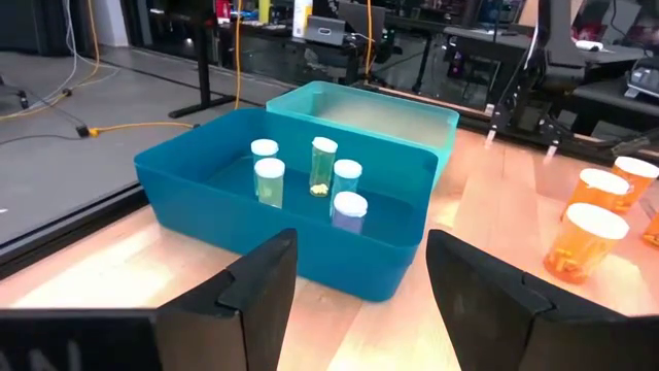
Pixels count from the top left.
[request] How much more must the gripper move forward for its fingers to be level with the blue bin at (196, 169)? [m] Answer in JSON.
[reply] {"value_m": 0.254}
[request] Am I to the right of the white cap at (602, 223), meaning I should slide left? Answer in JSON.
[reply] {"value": false}
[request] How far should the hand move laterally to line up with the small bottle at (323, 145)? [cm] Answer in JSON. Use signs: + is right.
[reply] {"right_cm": -2.0}
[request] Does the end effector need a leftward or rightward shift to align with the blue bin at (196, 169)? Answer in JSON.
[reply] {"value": "left"}
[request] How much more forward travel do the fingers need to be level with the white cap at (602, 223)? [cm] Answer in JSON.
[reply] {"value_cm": 16.6}
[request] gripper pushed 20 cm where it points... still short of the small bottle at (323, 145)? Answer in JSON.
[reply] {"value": true}
